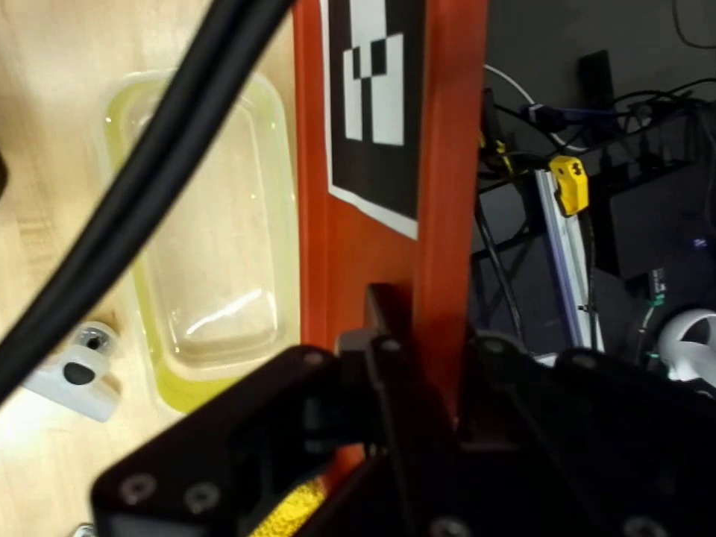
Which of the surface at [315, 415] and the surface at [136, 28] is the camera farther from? The surface at [136, 28]
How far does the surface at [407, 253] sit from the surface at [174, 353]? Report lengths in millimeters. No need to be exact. 331 mm
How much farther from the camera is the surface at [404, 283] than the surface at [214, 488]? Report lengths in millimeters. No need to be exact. 60 mm
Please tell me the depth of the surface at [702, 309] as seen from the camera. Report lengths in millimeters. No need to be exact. 781 mm
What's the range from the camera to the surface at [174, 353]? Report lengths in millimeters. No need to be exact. 419 mm
